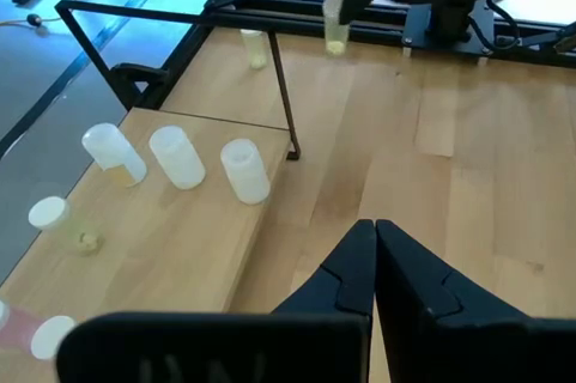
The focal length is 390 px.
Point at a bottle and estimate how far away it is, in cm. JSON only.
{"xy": [115, 156], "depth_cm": 35.4}
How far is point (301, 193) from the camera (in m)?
0.43
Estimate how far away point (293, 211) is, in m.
0.42
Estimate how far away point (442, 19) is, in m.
0.52
